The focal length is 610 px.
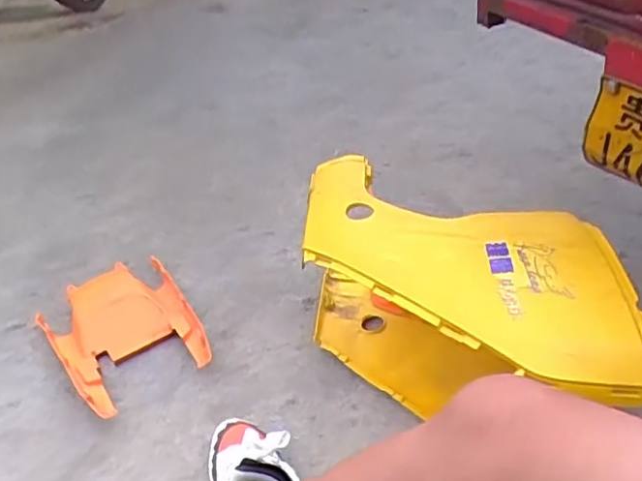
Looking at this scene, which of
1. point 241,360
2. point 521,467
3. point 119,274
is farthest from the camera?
point 119,274

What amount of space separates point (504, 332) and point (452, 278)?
4.49 inches

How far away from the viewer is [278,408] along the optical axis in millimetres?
980

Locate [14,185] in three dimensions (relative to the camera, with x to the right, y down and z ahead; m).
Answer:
(-0.936, -0.168, 1.868)

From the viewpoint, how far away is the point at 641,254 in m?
1.190

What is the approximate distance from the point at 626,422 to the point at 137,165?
1.342m

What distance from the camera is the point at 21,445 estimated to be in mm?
1005

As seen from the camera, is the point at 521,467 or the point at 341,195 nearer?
the point at 521,467

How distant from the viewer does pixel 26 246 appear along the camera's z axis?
1.458 m

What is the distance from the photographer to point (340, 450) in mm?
925

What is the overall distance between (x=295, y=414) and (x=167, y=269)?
50.3cm

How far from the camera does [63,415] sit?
1.028 metres

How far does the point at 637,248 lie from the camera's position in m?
1.225

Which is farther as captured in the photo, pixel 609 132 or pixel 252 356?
pixel 252 356

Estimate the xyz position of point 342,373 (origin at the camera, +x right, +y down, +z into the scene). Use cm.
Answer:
(3.6, 22.5, 103.9)

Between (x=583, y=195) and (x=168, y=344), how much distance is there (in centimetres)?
89.5

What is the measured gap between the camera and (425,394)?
0.932 m

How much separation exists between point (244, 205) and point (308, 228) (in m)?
0.618

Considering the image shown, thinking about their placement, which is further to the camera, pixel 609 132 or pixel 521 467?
pixel 609 132

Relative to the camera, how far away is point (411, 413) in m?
0.936

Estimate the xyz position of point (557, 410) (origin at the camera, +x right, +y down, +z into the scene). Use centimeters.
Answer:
(16.6, 11.9, 43.0)

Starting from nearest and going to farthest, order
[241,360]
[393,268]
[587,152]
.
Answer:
[393,268] < [587,152] < [241,360]

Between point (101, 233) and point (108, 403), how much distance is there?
0.585 m
